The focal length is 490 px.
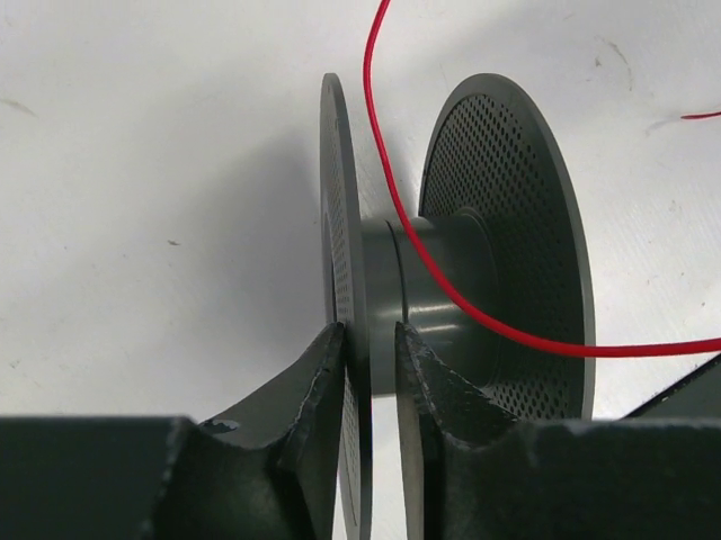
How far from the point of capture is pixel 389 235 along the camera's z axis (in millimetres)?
190

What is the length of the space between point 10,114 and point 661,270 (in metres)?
0.44

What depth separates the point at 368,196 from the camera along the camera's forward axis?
0.32 m

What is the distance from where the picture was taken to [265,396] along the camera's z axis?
0.289ft

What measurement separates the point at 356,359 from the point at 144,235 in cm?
22.7

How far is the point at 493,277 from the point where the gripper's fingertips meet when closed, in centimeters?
6.3

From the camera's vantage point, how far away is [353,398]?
13.3 centimetres

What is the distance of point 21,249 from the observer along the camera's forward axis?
0.30m

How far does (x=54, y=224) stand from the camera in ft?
0.99

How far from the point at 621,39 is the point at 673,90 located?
5.2 cm

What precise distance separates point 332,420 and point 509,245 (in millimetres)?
109

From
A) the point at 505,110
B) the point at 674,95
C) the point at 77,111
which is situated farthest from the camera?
the point at 674,95

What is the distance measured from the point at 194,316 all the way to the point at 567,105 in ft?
0.93

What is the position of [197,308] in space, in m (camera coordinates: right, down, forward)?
(-0.103, 0.025, 0.315)

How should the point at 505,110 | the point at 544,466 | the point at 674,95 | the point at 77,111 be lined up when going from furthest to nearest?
1. the point at 674,95
2. the point at 77,111
3. the point at 505,110
4. the point at 544,466

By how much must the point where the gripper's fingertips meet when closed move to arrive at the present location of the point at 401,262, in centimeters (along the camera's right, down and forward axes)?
(1.1, -2.3, 3.7)

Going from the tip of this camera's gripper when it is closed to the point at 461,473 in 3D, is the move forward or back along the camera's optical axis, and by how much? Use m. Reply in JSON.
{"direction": "back", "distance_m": 0.105}

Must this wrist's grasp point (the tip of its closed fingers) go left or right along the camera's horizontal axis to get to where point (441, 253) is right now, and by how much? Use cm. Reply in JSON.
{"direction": "right", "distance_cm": 2.7}

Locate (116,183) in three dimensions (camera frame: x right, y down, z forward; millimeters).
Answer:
(-148, -52, 303)

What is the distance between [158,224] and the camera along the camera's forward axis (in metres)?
0.31

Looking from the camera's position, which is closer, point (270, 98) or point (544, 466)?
point (544, 466)

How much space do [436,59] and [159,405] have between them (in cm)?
28.6

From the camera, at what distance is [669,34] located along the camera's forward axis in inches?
12.81

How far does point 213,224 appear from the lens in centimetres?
31.1

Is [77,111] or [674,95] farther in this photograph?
[674,95]

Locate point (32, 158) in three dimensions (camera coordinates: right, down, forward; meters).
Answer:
(-0.195, -0.067, 0.297)

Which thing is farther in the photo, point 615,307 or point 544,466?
point 615,307
